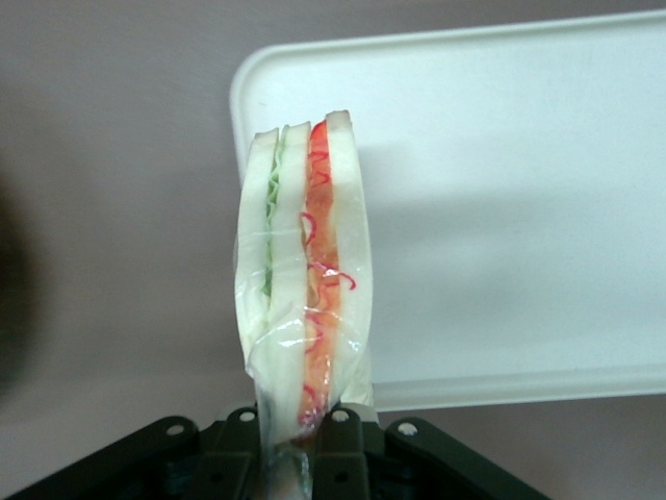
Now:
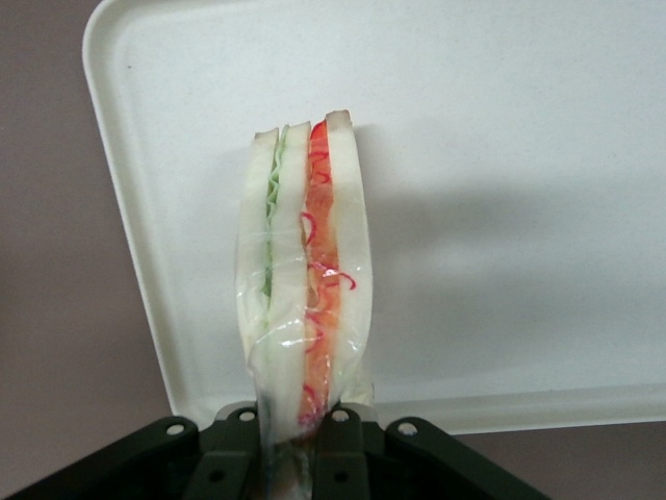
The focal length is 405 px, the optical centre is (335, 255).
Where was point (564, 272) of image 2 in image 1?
[591, 269]
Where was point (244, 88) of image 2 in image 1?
[353, 123]
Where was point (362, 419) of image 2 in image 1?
on the gripper
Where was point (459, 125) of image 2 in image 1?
[517, 156]
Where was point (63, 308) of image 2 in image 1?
[185, 296]
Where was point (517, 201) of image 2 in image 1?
[558, 214]
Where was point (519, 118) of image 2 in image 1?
[563, 151]
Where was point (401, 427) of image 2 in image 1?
on the gripper
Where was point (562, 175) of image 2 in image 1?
[593, 195]
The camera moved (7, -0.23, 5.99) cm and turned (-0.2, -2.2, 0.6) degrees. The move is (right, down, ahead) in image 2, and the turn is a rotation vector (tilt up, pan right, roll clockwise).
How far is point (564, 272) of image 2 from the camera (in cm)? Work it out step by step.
Same point in image 1: (591, 269)
Lens distortion: small
Without the rotation = (591, 269) rotated by (0.2, 2.2, -0.6) degrees = (613, 265)
Parallax in x = 613 - 564 = 49 px
Pixels from centre = 613 - 335 = 278 px
Depth = (focal length * move right - pixels from centre * move ahead) / parallax = (405 * 7 - 278 * 5.99) / 49 = (2835 - 1665.22) / 49 = 1169.78 / 49 = 23.9 cm
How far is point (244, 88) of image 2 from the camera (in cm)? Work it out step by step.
Same point in image 1: (353, 123)
Lens distortion: small
Without the rotation = (353, 123) rotated by (0.2, 2.2, -0.6) degrees = (367, 121)
Parallax in x = 367 - 244 = 123 px
Pixels from centre = 367 - 335 = 32 px
Depth = (focal length * move right - pixels from centre * move ahead) / parallax = (405 * 7 - 32 * 5.99) / 123 = (2835 - 191.68) / 123 = 2643.32 / 123 = 21.5 cm
